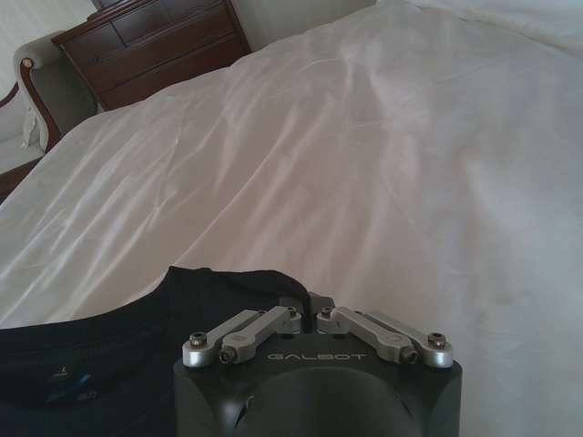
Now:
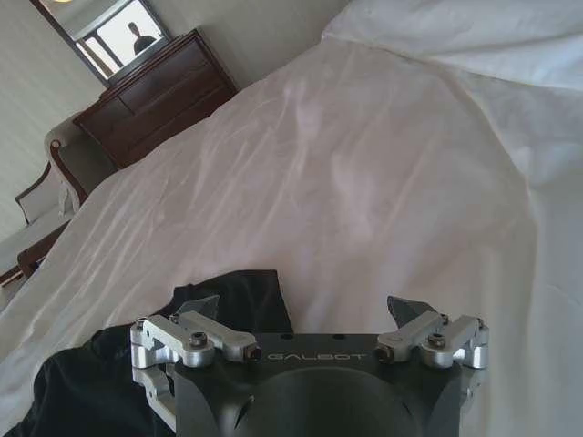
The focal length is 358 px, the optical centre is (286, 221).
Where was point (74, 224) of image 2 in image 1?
[41, 170]
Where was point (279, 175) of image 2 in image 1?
[368, 169]
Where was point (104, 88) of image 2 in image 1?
[94, 9]
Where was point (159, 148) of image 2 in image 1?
[163, 94]
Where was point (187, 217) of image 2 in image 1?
[213, 199]
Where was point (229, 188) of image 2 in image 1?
[279, 170]
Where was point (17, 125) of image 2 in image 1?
out of view
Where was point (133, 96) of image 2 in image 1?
[128, 26]
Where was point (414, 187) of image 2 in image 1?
out of view
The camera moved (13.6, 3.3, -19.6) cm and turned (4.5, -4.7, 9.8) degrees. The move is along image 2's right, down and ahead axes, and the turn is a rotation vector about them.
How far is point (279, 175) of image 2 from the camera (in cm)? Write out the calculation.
Same point in image 1: (368, 169)
Lens distortion: small
Without the rotation = (368, 169) rotated by (-4.5, 4.7, -9.8) degrees = (391, 181)
Disparity in x = 391 - 279 = 112 px
Pixels from centre = 391 - 286 = 105 px
Depth = (focal length × move right - pixels from centre × move ahead) / disparity = (358 × 13.6 - 105 × (-19.6)) / 112 = (4868.8 - (-2058)) / 112 = 6926.8 / 112 = 61.8 cm
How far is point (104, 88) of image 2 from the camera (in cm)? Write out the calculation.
Same point in image 1: (94, 9)
Lens distortion: small
Without the rotation = (94, 9) rotated by (-4.5, 4.7, -9.8) degrees = (109, 83)
Disparity in x = 109 - 104 = 5 px, too small to triangulate
Depth ≈ 294.6 cm
